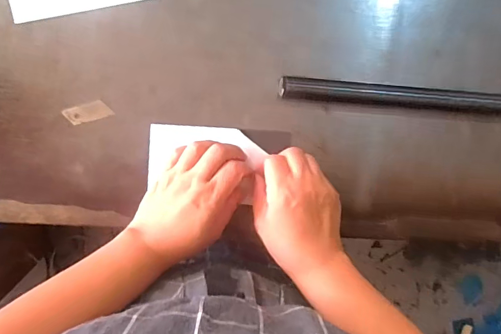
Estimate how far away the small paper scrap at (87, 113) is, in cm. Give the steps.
Edges: (65, 119), (109, 107)
Actual span ≈ 4.8 cm
Span in pixels = √((109 − 65)² + (119 − 107)²) = 46 px
Focal length ≈ 410 px
Distance = focal length × actual span / span in pixels = 410 × 4.8 / 46 = 42.8 cm
